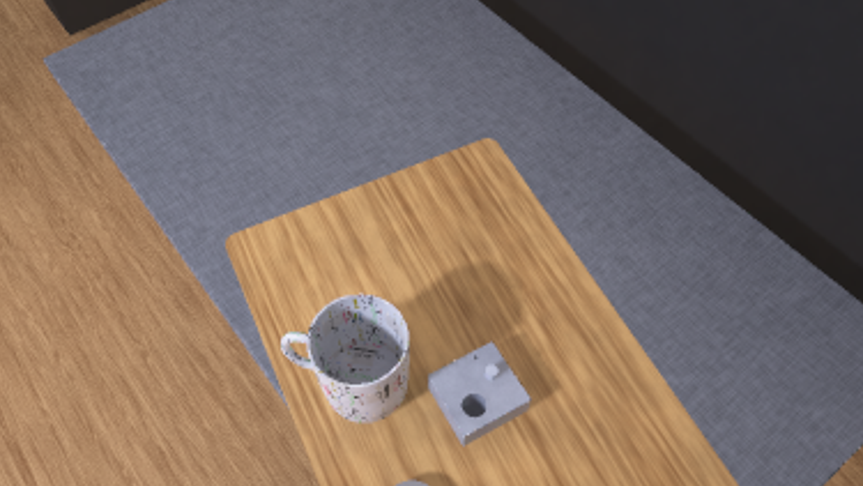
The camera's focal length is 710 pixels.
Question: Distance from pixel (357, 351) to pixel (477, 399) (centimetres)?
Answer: about 14.2 centimetres

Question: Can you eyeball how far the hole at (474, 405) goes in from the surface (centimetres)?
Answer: about 3.1 centimetres

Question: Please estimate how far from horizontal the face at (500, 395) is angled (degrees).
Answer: about 0°

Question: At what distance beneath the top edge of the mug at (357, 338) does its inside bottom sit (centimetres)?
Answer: about 10.2 centimetres

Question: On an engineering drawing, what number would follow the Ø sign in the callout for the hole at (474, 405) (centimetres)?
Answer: about 2.5 centimetres

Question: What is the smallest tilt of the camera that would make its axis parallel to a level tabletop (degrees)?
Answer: about 57°

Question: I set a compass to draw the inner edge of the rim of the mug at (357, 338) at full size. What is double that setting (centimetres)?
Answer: about 9.2 centimetres

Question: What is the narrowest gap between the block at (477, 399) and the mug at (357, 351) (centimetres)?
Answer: about 2.0 centimetres

